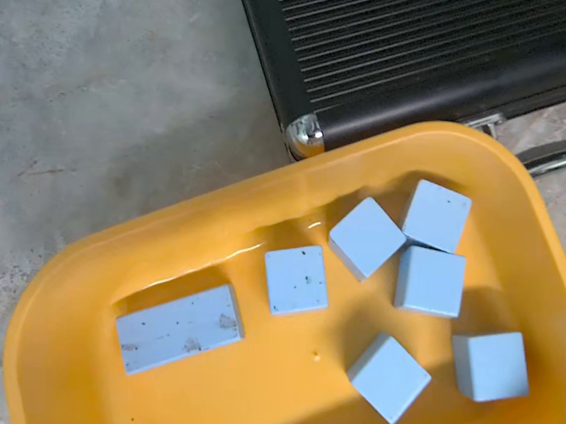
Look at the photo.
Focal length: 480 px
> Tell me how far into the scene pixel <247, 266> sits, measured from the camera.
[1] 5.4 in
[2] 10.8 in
2
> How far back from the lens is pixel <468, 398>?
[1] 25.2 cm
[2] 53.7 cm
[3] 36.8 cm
1
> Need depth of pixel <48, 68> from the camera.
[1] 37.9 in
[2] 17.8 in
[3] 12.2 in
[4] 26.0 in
3
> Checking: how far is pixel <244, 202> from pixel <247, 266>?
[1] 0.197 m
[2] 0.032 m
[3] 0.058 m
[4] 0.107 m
3
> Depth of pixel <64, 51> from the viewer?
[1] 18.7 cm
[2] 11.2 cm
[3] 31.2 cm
3
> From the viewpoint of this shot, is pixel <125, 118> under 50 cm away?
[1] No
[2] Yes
2
